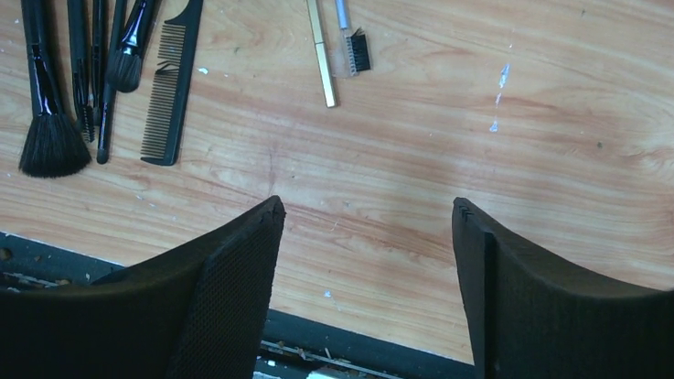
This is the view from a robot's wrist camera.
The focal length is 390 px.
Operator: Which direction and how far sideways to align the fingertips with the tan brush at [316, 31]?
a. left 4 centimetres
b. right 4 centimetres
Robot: a
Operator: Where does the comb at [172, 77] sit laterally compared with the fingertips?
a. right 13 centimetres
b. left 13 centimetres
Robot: b
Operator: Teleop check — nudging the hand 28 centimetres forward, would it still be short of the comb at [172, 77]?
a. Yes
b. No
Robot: b
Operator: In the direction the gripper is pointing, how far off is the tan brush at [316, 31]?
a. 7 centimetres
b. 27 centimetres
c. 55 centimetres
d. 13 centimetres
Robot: d
